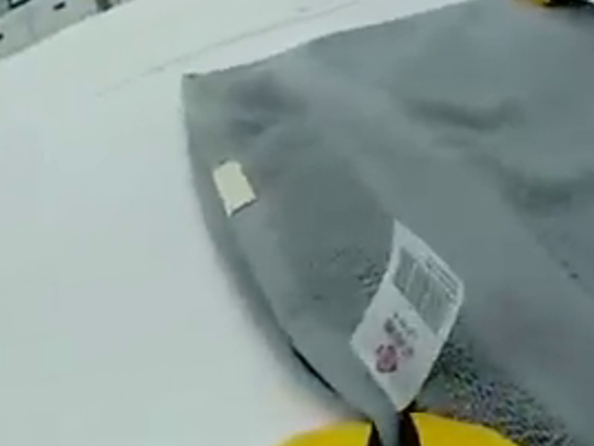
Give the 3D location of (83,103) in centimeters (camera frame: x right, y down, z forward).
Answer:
(-21.4, -11.0, 41.5)

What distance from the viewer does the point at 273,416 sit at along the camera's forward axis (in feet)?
0.448

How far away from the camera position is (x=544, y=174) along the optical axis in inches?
6.56

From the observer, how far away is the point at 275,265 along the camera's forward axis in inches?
6.88

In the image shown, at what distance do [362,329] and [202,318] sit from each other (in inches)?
2.63

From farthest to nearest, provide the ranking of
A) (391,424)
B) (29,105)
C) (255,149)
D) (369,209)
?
(29,105) → (255,149) → (369,209) → (391,424)

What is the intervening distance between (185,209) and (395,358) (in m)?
0.142

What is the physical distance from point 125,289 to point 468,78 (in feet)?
0.712

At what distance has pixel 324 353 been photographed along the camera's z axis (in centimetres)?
13.9

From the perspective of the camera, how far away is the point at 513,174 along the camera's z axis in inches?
6.82

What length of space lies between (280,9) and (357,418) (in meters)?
0.475

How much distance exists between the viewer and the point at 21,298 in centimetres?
21.2

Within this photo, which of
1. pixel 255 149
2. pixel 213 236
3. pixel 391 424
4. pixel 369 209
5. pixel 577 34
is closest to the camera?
pixel 391 424

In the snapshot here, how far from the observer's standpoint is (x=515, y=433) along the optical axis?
0.101 m

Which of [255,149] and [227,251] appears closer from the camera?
[227,251]

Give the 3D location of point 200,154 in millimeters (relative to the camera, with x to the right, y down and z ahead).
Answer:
(-56, -38, 263)

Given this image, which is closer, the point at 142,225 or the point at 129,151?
the point at 142,225

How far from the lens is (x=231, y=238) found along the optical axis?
0.670 ft

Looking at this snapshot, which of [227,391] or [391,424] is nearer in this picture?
[391,424]

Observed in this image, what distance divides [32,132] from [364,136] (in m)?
0.348

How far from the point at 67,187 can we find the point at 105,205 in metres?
0.055

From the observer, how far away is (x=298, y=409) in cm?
13.6

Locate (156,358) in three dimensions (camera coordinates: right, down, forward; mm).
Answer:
(-54, 49, 165)
